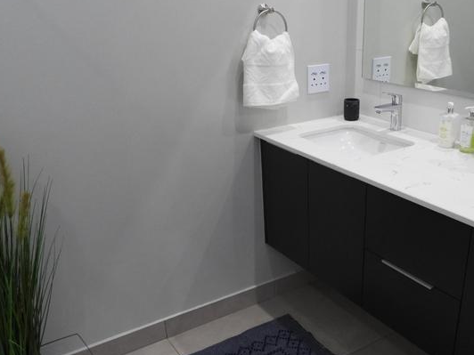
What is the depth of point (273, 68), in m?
2.078
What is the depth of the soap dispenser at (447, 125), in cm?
199.3
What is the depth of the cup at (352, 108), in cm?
243.5
